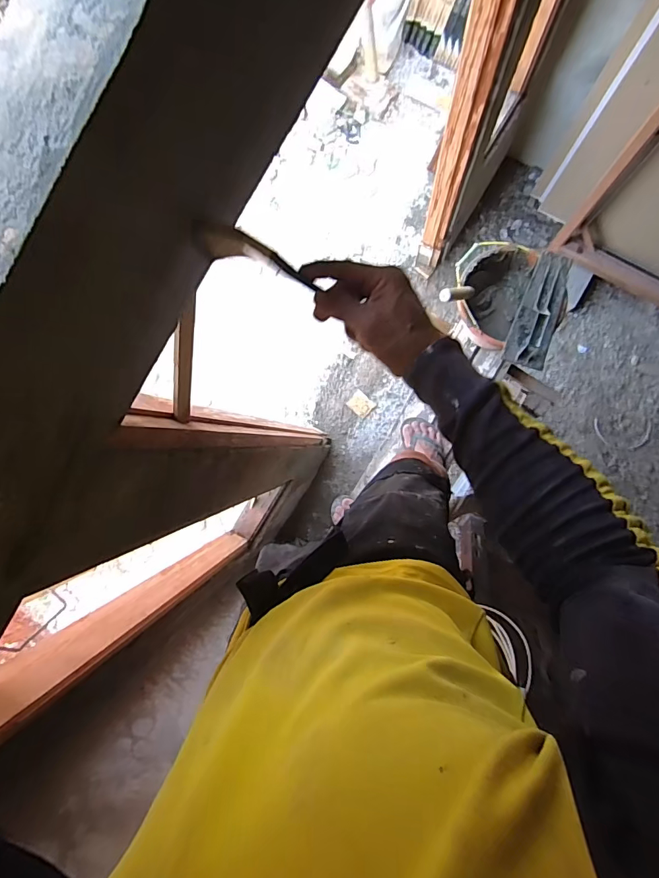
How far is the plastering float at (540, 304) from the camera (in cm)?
114.2
